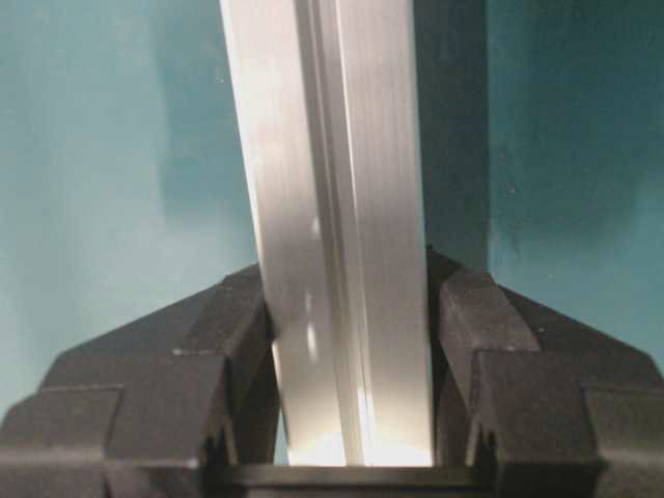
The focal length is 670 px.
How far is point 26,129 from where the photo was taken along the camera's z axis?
6.41 inches

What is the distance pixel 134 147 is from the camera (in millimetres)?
164

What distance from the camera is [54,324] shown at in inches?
7.21

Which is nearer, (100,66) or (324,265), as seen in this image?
(324,265)

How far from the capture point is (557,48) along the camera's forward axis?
152 millimetres

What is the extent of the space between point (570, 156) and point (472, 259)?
0.112 ft

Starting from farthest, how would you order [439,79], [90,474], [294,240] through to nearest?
1. [439,79]
2. [294,240]
3. [90,474]

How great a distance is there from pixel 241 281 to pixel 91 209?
6.0cm

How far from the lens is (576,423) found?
0.258 ft

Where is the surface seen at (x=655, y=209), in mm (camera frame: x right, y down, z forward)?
(80, -12, 165)

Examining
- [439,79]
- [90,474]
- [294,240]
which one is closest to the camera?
[90,474]

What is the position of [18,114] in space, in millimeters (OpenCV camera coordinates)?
(-74, -35, 162)

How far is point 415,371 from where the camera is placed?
13.0cm

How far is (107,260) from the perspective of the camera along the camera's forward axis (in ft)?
0.576

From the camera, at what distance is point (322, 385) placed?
13.2 centimetres

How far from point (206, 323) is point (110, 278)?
0.079 m

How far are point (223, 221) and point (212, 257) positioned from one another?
0.011m

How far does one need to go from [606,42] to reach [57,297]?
150 mm

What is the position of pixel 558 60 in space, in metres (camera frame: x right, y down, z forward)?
(0.052, -0.045, 0.153)

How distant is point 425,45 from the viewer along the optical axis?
6.01 inches
